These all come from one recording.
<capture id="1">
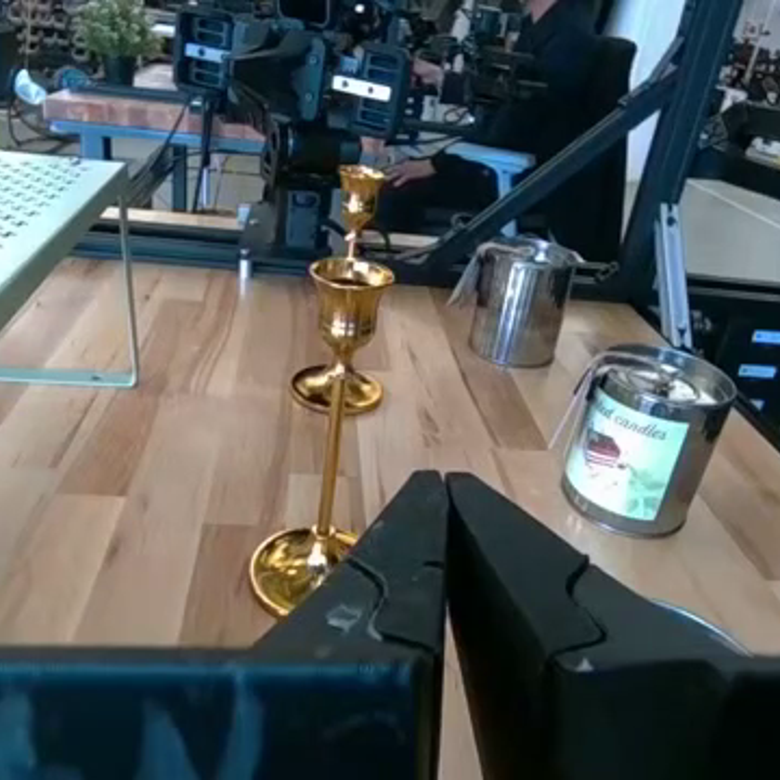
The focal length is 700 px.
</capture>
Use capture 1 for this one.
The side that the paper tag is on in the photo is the right.
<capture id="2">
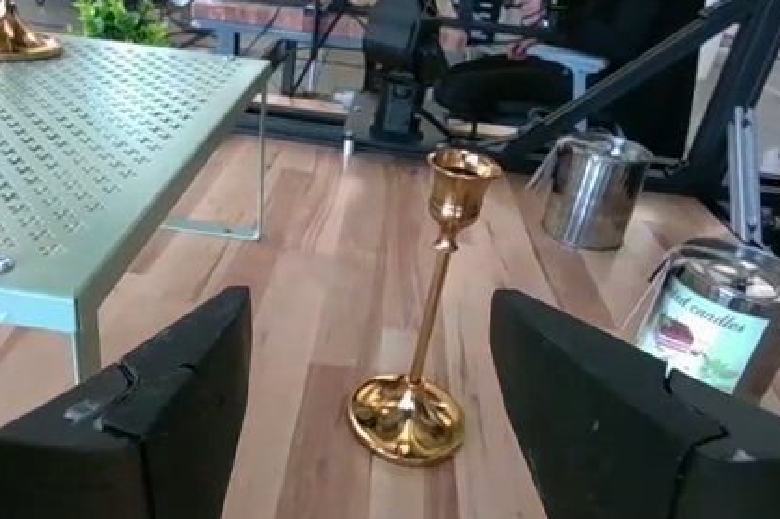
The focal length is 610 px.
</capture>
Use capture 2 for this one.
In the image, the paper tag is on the right.
